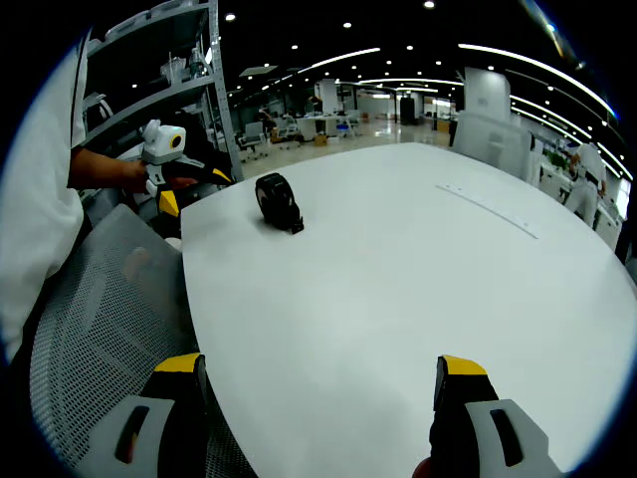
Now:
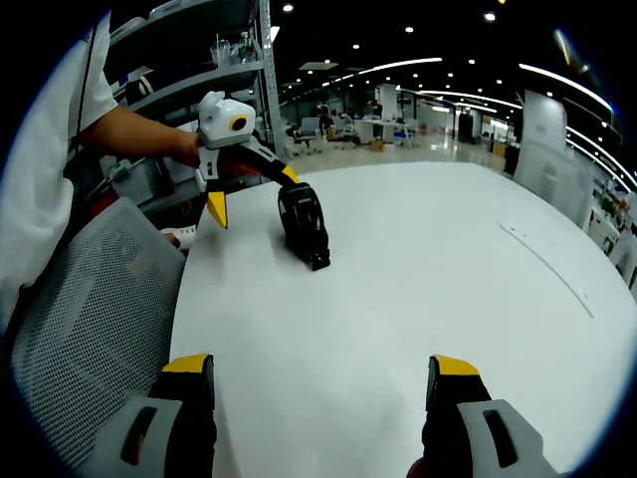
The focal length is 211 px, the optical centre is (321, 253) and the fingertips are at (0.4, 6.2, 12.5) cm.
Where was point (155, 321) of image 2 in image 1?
[165, 312]
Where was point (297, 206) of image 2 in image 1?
[274, 189]
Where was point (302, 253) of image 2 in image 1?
[280, 225]
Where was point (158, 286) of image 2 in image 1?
[163, 276]
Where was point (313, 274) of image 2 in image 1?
[293, 238]
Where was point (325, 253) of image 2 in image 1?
[299, 220]
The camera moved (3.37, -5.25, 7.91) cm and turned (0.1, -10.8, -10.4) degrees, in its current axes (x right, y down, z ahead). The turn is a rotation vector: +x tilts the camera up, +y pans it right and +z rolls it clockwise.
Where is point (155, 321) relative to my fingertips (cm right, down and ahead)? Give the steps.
Match in image 1: (165, 312)
Lens distortion: too large to triangulate
Depth ≈ 20.0 cm
Right of the camera ≈ -21.3 cm
Down from the camera ≈ 8.8 cm
Offset = (right, down, depth) - fingertips = (-21.3, 8.8, 20.0) - (0.4, 6.2, 12.5) = (-21.7, 2.6, 7.5) cm
Between the fingers? no
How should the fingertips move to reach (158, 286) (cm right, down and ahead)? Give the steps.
Match in image 1: (163, 276)
Lens distortion: too large to triangulate
Depth ≈ 23.6 cm
Right of the camera ≈ -23.4 cm
Down from the camera ≈ 4.8 cm
Offset = (right, down, depth) - fingertips = (-23.4, 4.8, 23.6) - (0.4, 6.2, 12.5) = (-23.8, -1.4, 11.1) cm
Between the fingers? no
